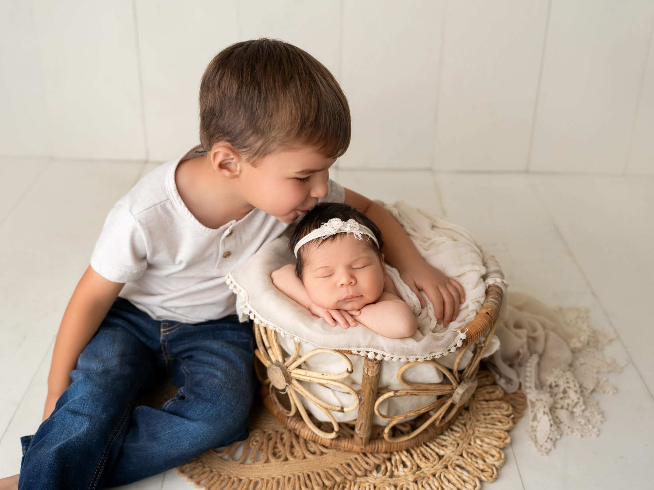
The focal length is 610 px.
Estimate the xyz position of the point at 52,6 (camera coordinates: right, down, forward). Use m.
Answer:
(-0.89, -0.77, 1.95)

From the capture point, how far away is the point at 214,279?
1.19 meters

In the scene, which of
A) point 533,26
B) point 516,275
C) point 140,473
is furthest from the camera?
point 533,26

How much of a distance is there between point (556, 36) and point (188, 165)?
1.43m

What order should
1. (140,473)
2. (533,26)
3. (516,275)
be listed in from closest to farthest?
(140,473) < (516,275) < (533,26)

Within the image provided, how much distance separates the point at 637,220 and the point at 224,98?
1.50 meters

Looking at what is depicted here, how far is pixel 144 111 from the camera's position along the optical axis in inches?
82.9

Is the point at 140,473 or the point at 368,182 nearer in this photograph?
the point at 140,473

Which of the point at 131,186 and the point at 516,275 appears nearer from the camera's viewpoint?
the point at 516,275

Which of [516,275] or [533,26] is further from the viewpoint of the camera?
[533,26]

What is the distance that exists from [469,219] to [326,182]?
3.17 feet

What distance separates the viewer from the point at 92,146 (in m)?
2.18

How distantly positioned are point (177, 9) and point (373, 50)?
2.11 feet

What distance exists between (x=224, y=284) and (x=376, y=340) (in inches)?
15.0

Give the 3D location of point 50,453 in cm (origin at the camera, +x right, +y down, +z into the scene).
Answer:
(-42, 32, 92)

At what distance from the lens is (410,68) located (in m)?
2.02

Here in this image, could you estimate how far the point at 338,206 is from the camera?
111 centimetres

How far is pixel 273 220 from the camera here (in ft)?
3.88

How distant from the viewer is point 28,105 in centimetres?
212

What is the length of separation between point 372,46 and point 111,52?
867mm

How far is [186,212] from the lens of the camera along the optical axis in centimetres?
106

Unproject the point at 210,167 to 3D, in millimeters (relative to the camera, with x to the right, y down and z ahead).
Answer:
(-207, -139, 1076)

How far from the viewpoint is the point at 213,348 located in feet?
3.81
